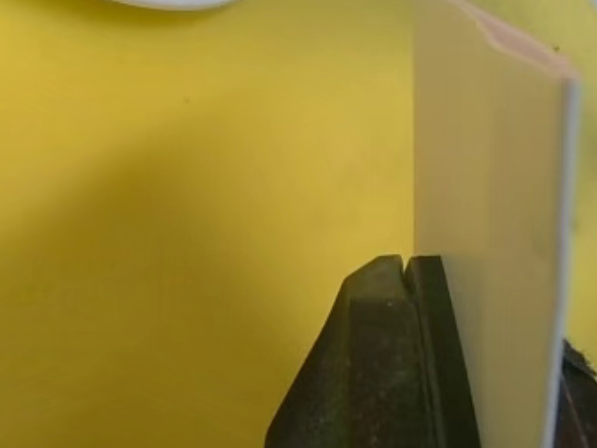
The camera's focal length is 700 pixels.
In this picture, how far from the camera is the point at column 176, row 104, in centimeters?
Roughly 15 cm.
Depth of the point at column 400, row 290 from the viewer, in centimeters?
That's 8 cm.
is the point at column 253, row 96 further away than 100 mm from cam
Yep.
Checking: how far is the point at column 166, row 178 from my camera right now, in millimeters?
Its depth is about 134 mm.
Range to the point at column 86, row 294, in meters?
It's 0.11 m away.
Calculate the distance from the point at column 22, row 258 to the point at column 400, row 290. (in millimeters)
Roughly 63 mm in a straight line.
